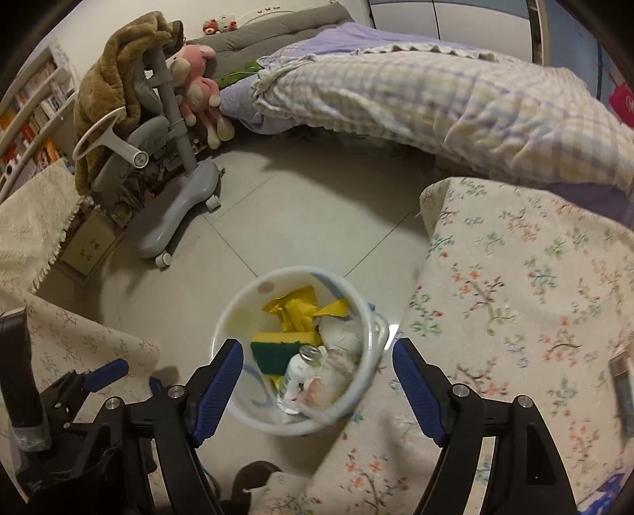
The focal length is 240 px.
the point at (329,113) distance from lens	56.2 centimeters
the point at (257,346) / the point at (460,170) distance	84.2 centimeters
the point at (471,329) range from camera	18.1 centimeters
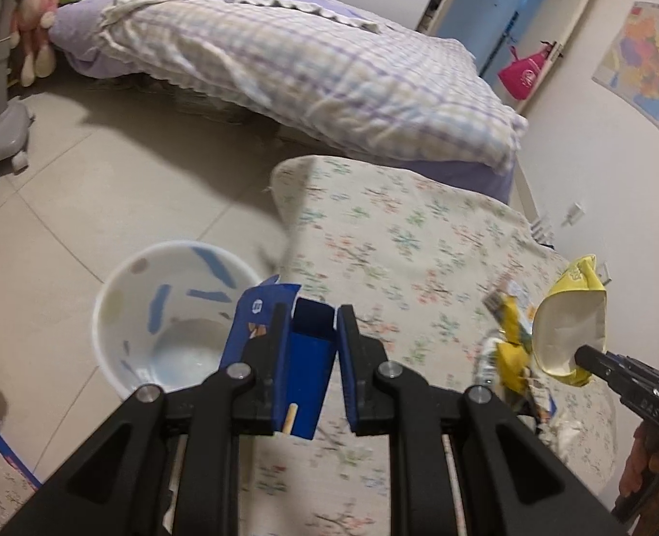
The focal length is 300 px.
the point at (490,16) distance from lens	229.8 centimeters
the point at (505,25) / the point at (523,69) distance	215.5 centimeters
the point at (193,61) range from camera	51.0 centimeters
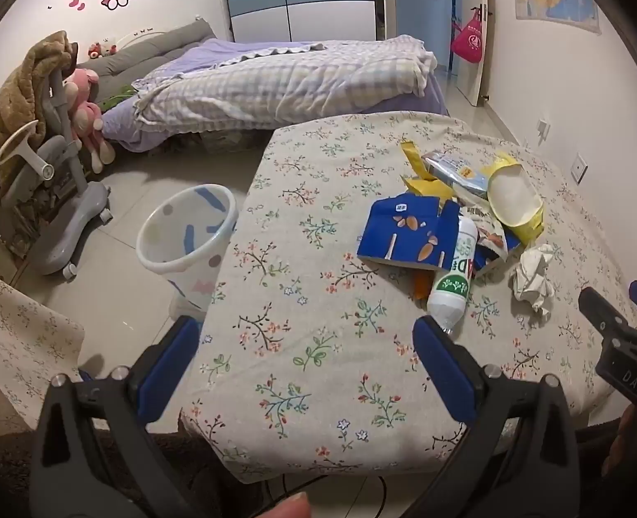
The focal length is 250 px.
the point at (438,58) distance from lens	263.4 centimeters
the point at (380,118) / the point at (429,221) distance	35.7 centimeters
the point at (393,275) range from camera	25.9 centimeters
